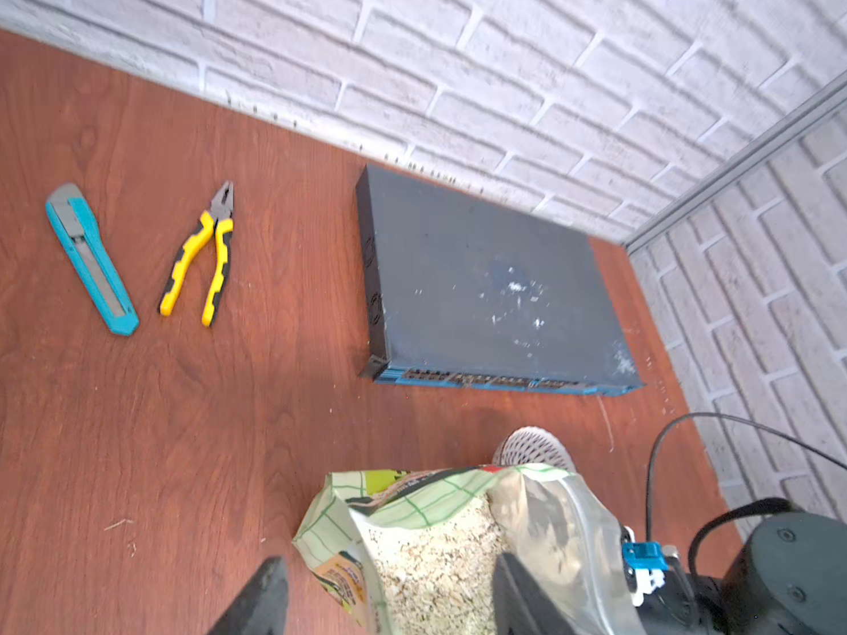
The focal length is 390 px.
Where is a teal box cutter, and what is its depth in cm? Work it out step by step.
Location: (72, 218)
Endpoints: (57, 188), (127, 335)
Apparent size = √((127 - 57)² + (335 - 188)²) = 163 px
Real size ≈ 15.5 cm
Distance = focal length · real size / apparent size = 390 · 15.5 / 163 = 37.1 cm
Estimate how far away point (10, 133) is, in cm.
38.2
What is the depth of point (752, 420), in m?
0.67
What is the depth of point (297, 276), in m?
0.46
